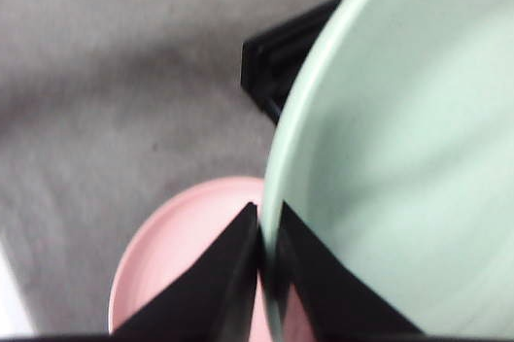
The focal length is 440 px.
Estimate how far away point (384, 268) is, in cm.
16.4
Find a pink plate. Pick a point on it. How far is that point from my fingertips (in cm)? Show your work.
Where the fingertips would meet: pixel (267, 216), depth ≈ 12.3 cm
Pink plate: pixel (192, 219), depth ≈ 38.9 cm
Ahead = object depth - fingertip depth = 38.9 - 12.3 = 26.6 cm
Right of the fingertips ≈ -6.4 cm
Down from the fingertips ≈ 6.6 cm
Total distance = √(ahead² + right² + down²) = √(26.6² + (-6.4)² + 6.6²) = 28.1 cm
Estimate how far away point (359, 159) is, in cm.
14.2
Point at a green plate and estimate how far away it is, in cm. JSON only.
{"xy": [419, 151], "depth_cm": 15.4}
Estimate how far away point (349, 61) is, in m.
0.12
